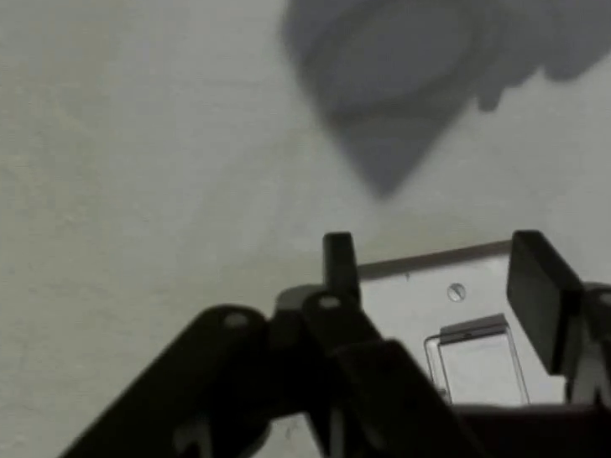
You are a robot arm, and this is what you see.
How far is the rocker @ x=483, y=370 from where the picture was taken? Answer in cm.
Approx. 23.4 centimetres

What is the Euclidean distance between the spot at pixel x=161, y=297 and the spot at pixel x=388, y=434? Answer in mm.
Approx. 178 millimetres

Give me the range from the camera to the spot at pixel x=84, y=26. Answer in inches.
Approx. 10.8 inches

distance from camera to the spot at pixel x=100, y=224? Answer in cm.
Approx. 25.4 centimetres

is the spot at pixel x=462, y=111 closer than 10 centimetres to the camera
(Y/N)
N

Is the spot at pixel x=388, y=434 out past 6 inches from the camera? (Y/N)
N

